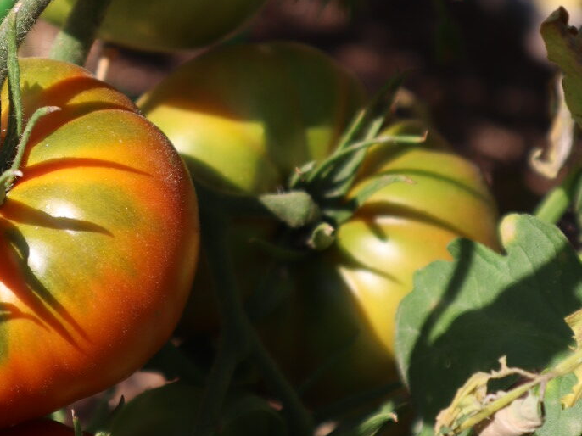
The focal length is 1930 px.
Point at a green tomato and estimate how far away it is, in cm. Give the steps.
Location: (371, 215)
Edge pixels: (220, 50), (395, 380)
Size in pixels = sqrt((395 - 220)**2 + (380 - 50)**2) = 374 px
True size ~ 9.6 cm
Distance from the camera = focal length * true size / size in pixels = 1930 * 9.6 / 374 = 49.5 cm
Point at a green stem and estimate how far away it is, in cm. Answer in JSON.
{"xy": [93, 2], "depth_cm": 44.1}
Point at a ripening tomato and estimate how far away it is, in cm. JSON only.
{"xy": [42, 252], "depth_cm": 38.3}
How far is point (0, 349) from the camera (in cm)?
38.2
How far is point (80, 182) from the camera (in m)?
0.389
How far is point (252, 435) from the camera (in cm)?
45.3
